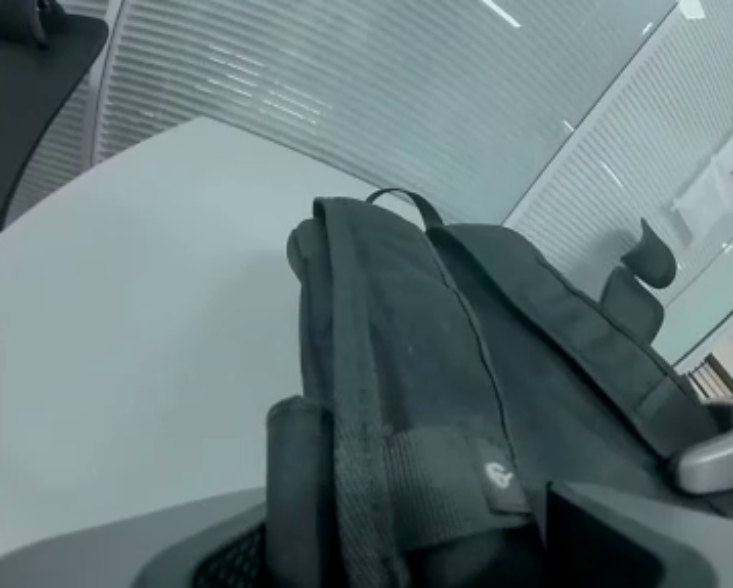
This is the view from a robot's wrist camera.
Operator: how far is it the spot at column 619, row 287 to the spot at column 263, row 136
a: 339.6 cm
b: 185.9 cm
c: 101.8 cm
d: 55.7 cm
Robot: c
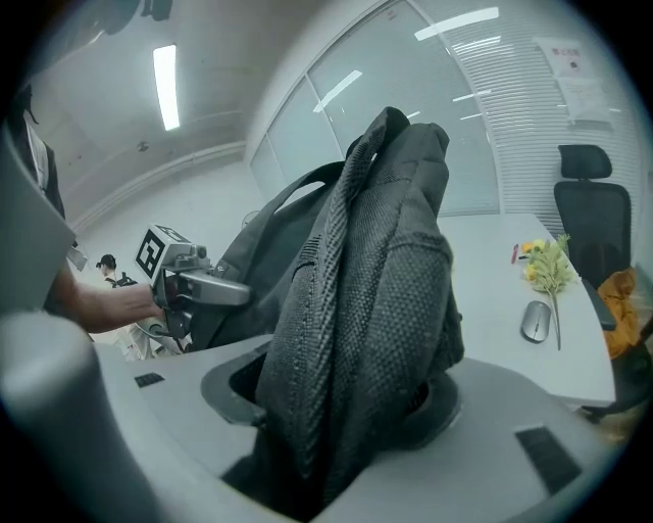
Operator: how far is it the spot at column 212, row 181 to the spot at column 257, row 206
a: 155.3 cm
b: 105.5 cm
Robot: b
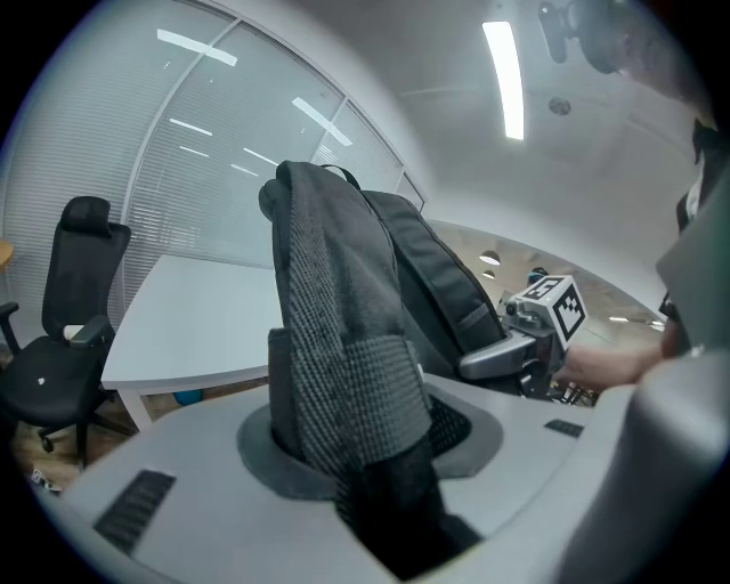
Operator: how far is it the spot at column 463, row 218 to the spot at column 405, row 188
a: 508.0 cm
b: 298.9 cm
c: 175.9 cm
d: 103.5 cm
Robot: d
